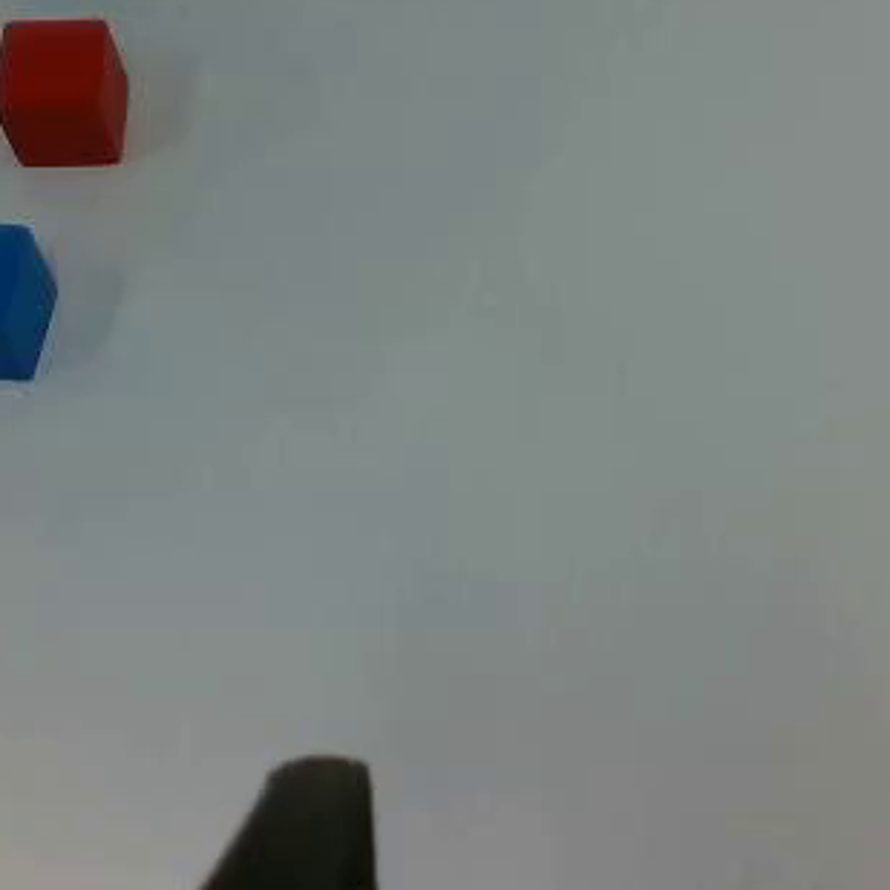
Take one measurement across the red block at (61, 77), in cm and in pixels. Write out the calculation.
Actual size ≈ 4.0 cm
Opposite edges: (61, 21), (61, 165)
Size in the image = 165 − 21 = 144 px
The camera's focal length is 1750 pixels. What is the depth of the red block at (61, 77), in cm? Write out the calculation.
Distance from the camera = focal length × actual size / size in the image = 1750 × 4.0 / 144 = 48.6 cm
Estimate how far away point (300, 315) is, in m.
0.469
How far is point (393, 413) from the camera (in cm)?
45.2
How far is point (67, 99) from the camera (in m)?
0.477
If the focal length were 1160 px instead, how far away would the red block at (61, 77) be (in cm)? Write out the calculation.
Distance from the camera = focal length × actual size / size in the image = 1160 × 4.0 / 144 = 32.2 cm
